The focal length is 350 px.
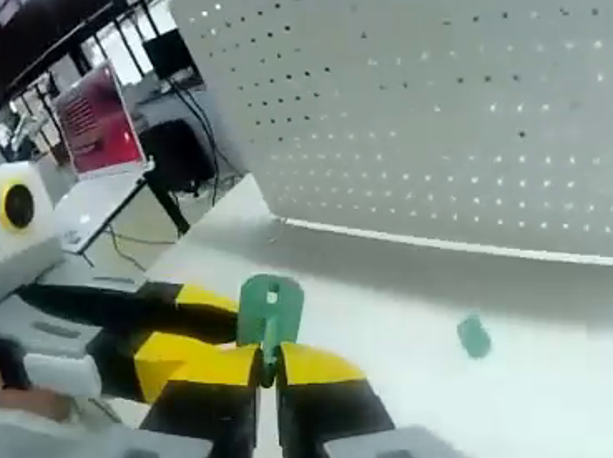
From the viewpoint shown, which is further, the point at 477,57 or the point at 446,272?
the point at 446,272

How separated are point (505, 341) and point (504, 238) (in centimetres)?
11.7

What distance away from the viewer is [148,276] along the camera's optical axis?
57.6 cm

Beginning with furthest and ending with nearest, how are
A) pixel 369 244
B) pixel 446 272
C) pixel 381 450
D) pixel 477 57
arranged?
pixel 369 244 → pixel 446 272 → pixel 477 57 → pixel 381 450

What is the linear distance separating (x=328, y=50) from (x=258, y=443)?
38.4 centimetres

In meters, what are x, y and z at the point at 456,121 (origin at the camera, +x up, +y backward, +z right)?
(0.092, -0.289, 0.138)

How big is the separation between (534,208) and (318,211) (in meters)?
0.29

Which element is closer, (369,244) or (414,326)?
(414,326)

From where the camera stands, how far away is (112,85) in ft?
1.94

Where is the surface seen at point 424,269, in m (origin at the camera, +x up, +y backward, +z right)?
(-0.050, -0.395, 0.138)

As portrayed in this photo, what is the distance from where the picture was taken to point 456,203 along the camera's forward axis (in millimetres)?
355

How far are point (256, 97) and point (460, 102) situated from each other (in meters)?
0.24

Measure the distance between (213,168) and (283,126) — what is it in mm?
2483

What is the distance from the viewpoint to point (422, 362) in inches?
12.17

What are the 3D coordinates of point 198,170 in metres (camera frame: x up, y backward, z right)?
(0.466, -2.700, -0.864)

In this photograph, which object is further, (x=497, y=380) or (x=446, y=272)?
(x=446, y=272)

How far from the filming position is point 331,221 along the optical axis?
49.4 centimetres

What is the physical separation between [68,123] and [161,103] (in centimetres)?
209.2

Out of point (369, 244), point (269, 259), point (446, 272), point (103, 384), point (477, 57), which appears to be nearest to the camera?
point (103, 384)

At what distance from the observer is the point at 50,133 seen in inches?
144.32

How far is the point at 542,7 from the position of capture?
0.575ft

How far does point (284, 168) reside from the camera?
470 mm

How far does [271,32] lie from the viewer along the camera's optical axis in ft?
1.05
